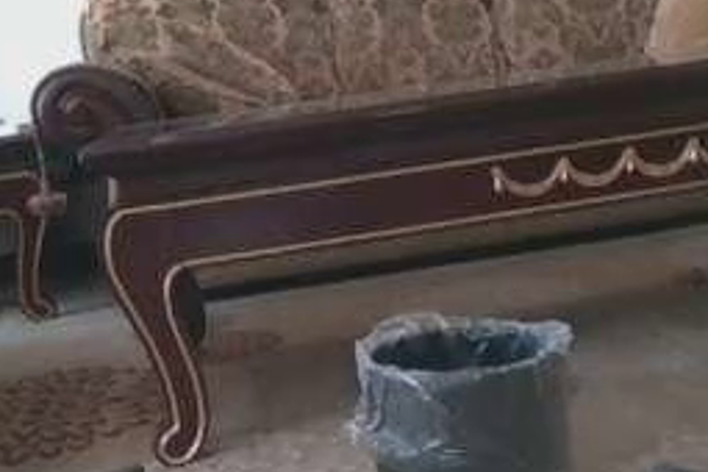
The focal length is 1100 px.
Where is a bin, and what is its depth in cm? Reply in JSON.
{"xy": [470, 445], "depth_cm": 110.0}
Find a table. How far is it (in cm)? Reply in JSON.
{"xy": [612, 126], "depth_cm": 172.3}
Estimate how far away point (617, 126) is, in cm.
172.4
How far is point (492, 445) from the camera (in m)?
1.100
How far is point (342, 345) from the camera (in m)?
2.293
